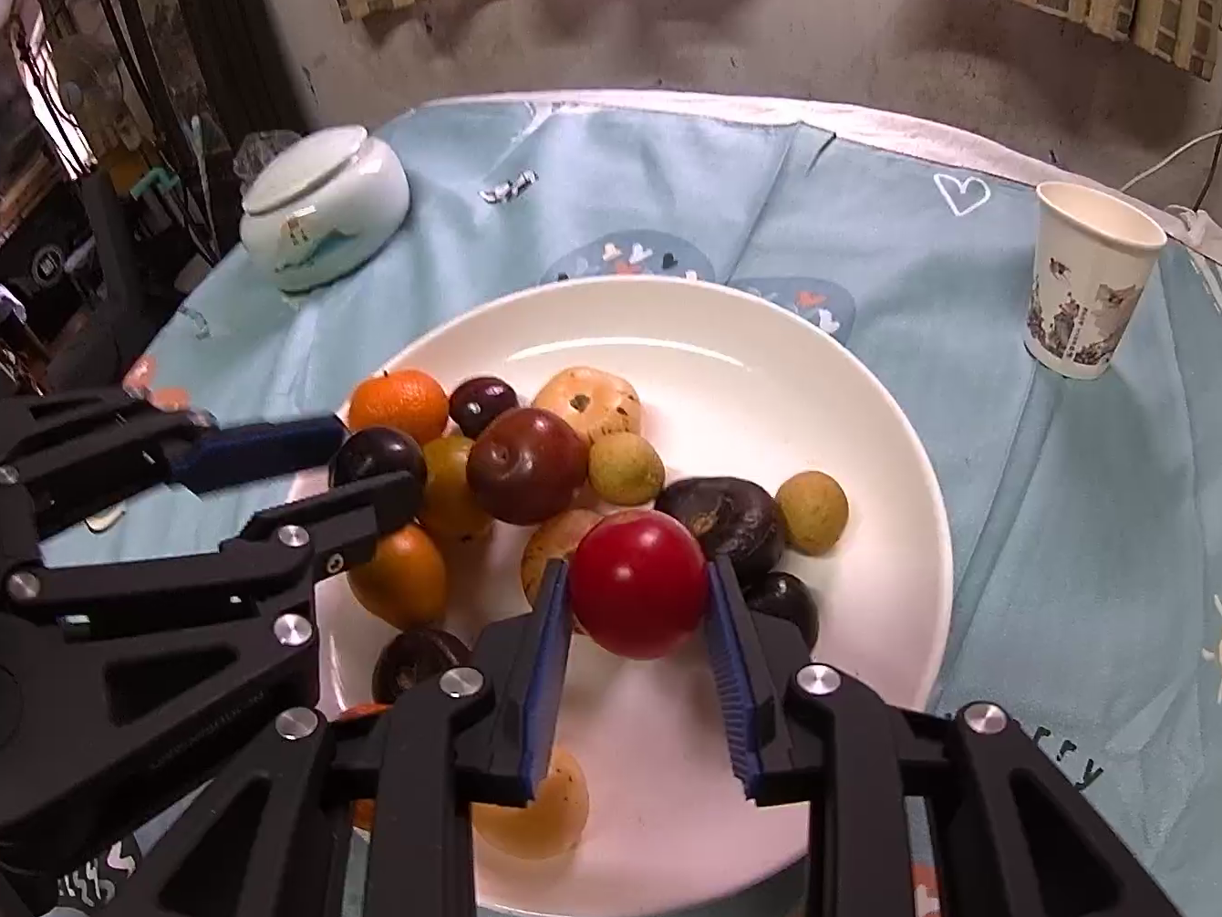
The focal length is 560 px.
Quick one: is the red fruit at pixel (x=640, y=585) under 5 centimeters wide?
Answer:
Yes
Which of these two is further from the camera: the red fruit at pixel (x=640, y=585), the dark wrinkled fruit at pixel (x=722, y=518)?
Answer:
The dark wrinkled fruit
The dark wrinkled fruit at pixel (x=722, y=518) to the red fruit at pixel (x=640, y=585), how far? Use cm.
Answer:
Approx. 7.4 centimeters
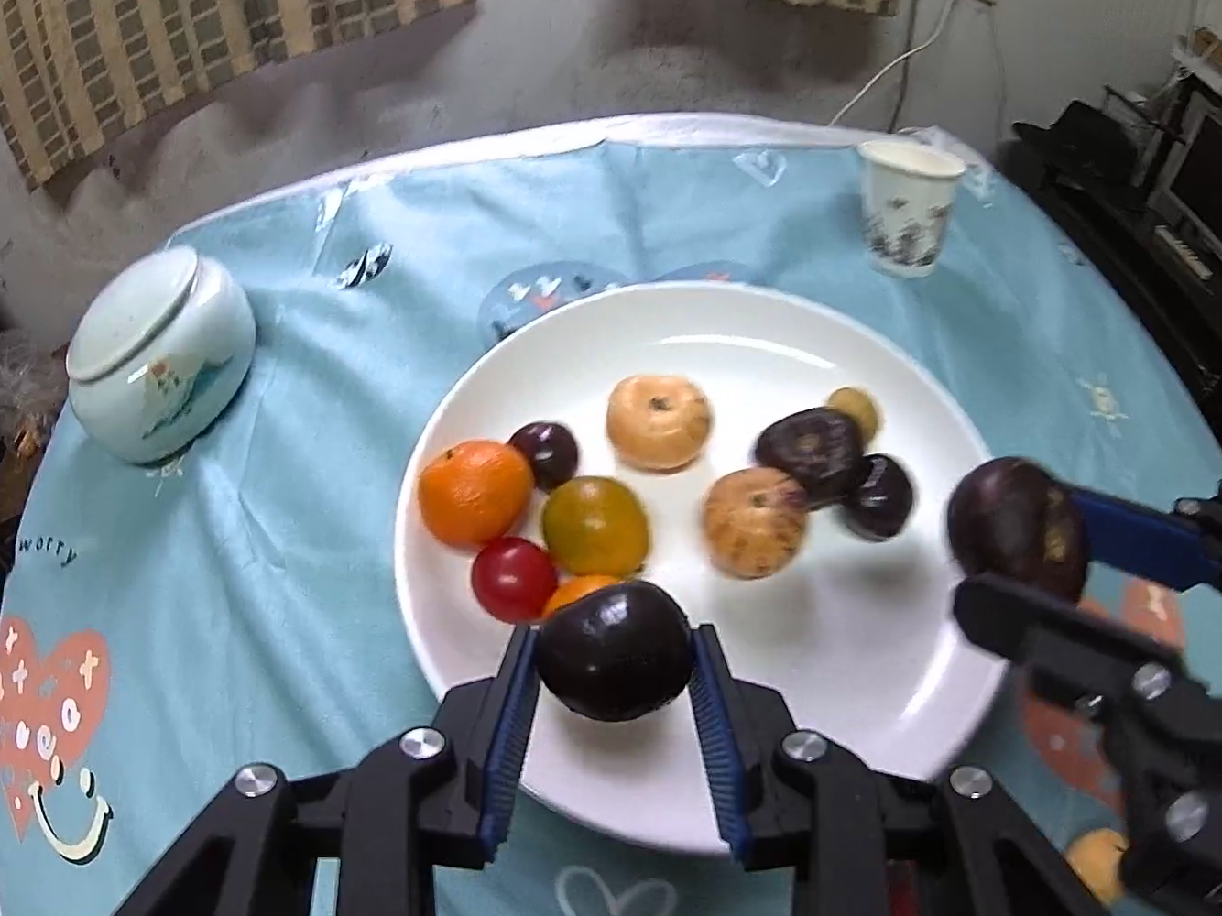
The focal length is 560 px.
Quick one: is the smooth dark purple plum at pixel (x=616, y=661) under 8 centimeters wide?
Answer:
Yes
Which of these two is further from the camera: the white round plate at pixel (x=850, y=721), the smooth dark purple plum at pixel (x=616, y=661)?
Answer:
The white round plate
The white round plate at pixel (x=850, y=721) to the smooth dark purple plum at pixel (x=616, y=661), how far? Use cm.
Answer:
Approx. 13.1 centimeters
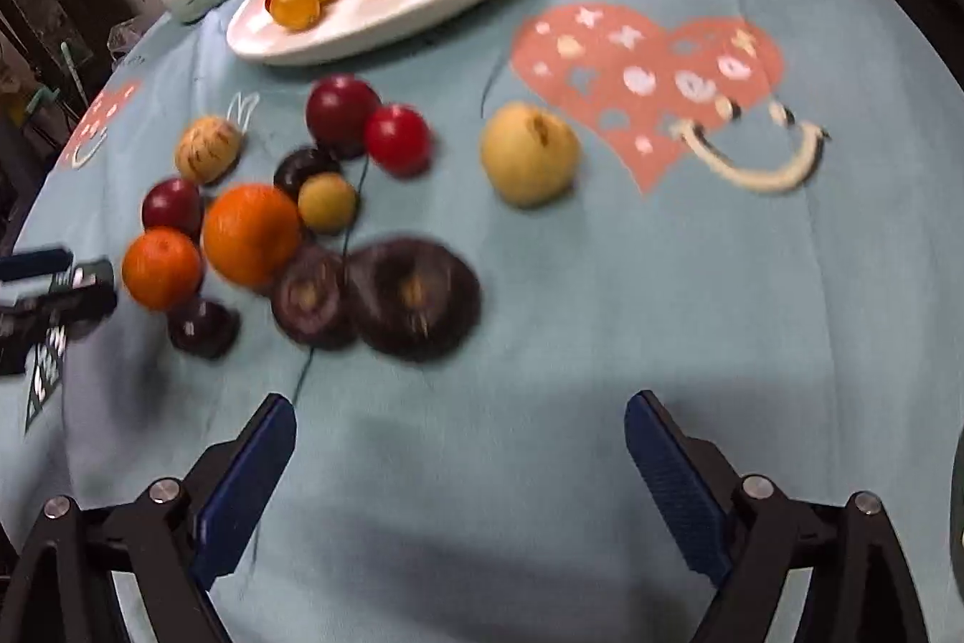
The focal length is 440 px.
Quick one: is the yellow fruit at pixel (x=528, y=153) under 2 centimeters wide?
Answer:
No
